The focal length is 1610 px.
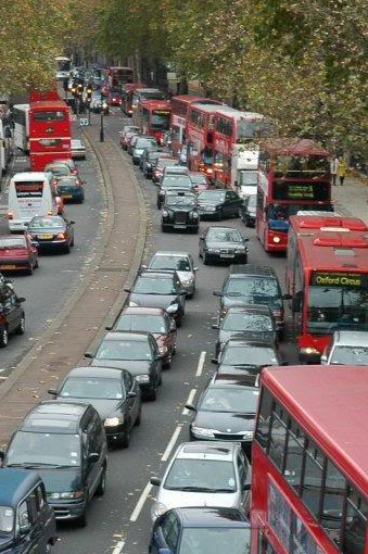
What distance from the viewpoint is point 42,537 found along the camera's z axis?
2187cm

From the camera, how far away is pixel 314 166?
53.3 meters

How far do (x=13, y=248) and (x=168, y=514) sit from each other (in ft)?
102

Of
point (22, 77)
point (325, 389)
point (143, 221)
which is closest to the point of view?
point (325, 389)

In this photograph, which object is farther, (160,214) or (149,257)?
(160,214)

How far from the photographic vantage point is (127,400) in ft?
99.8

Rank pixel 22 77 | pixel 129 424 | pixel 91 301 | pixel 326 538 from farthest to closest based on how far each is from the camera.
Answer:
1. pixel 22 77
2. pixel 91 301
3. pixel 129 424
4. pixel 326 538

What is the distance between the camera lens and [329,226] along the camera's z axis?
40401 mm

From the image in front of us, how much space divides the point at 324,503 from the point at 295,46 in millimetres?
36620

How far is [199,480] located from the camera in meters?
23.7

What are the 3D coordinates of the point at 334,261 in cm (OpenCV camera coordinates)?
(338, -35, 3603)

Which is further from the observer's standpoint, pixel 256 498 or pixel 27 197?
pixel 27 197

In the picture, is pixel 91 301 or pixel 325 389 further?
pixel 91 301

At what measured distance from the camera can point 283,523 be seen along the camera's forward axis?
16.2 m

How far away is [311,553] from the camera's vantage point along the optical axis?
14.4m

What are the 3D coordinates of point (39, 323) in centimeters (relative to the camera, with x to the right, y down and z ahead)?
(-390, 125, 4336)

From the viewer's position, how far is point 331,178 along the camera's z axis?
5549 centimetres

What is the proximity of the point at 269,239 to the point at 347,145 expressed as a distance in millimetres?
15257

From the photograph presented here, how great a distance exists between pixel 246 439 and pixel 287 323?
50.4 ft

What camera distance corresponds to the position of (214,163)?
74.8m

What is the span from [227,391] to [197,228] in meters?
32.3

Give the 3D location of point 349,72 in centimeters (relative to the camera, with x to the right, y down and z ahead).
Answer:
(439, -544, 4270)

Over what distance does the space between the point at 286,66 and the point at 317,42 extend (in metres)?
4.93
